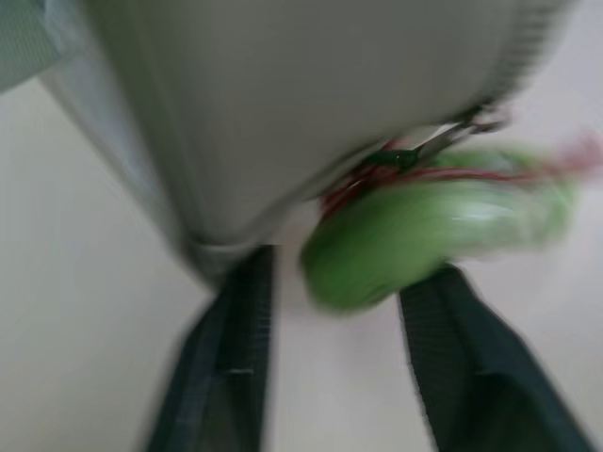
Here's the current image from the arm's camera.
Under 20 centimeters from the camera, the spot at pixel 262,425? Yep
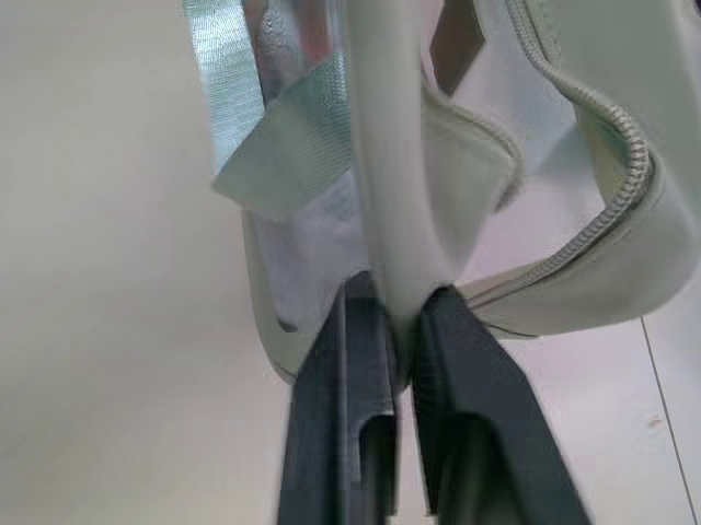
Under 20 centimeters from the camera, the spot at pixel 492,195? Yep
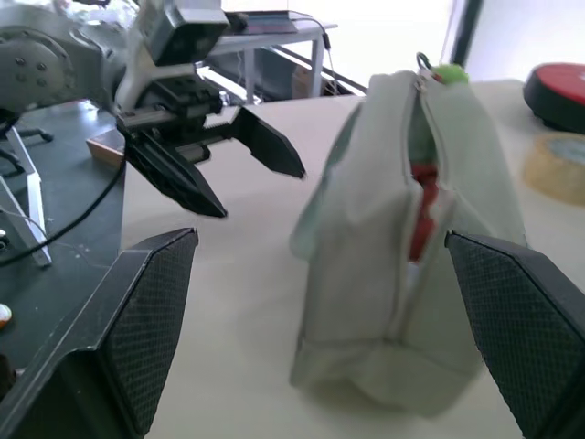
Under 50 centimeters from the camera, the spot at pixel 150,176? Yep
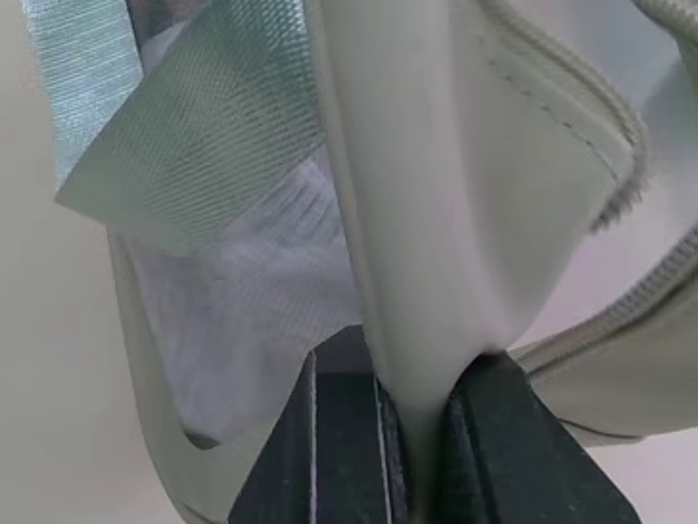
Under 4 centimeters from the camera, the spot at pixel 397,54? Nope
